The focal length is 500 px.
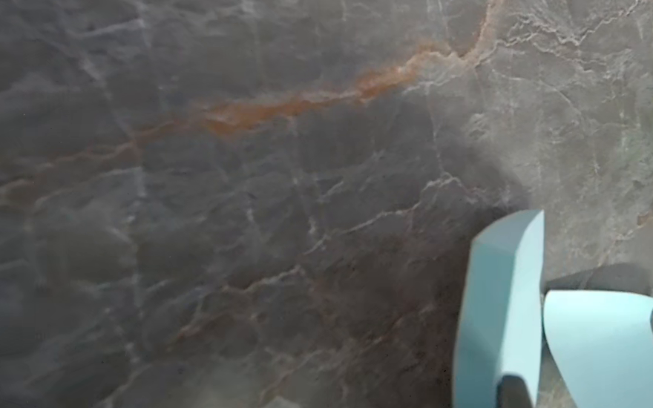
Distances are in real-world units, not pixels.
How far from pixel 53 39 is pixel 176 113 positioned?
0.021 m

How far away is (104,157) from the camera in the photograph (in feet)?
0.319

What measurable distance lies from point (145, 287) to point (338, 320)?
0.135ft

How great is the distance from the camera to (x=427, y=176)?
131mm

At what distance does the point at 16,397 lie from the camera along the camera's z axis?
0.317ft

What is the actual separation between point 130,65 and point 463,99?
80 mm

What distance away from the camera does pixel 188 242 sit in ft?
0.344

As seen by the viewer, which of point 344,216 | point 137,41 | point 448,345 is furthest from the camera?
point 448,345

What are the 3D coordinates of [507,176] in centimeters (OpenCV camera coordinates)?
(5.5, -0.8, 14.5)

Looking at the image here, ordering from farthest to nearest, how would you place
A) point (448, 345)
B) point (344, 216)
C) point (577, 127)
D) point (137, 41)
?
point (577, 127), point (448, 345), point (344, 216), point (137, 41)

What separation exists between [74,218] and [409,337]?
78 millimetres

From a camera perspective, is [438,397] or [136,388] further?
[438,397]

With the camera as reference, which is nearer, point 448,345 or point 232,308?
point 232,308

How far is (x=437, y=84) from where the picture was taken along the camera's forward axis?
0.129 metres

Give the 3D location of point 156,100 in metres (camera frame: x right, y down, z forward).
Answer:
(-0.029, -0.018, 0.099)

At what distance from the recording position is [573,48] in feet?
0.512

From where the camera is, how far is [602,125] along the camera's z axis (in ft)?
0.553

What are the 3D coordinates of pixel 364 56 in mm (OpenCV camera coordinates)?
(9, -33, 118)

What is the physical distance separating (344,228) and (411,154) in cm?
2.5

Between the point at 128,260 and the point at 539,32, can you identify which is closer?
the point at 128,260

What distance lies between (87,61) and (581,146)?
0.146 m

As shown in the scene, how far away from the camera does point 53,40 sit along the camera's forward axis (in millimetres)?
92

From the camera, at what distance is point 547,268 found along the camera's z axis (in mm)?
158
